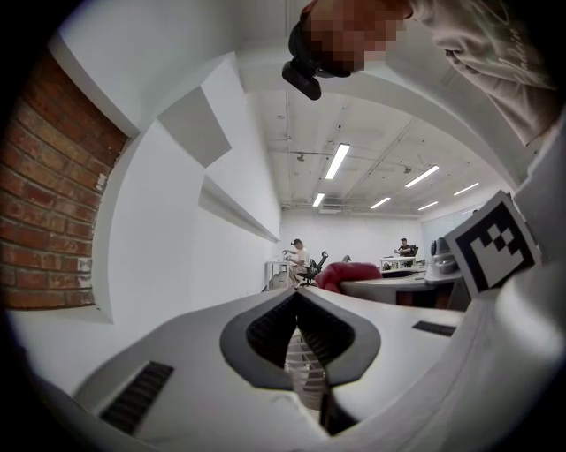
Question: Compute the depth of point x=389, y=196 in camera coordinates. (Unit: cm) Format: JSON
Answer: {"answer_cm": 453.1}

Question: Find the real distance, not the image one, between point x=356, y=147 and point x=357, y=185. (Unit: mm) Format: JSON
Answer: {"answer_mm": 1750}

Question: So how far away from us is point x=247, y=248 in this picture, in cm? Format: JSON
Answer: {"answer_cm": 196.8}

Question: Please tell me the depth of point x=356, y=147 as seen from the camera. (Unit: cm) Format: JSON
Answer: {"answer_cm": 265.1}

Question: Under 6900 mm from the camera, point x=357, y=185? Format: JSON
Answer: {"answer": true}

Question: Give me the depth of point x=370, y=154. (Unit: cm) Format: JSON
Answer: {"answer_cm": 284.1}

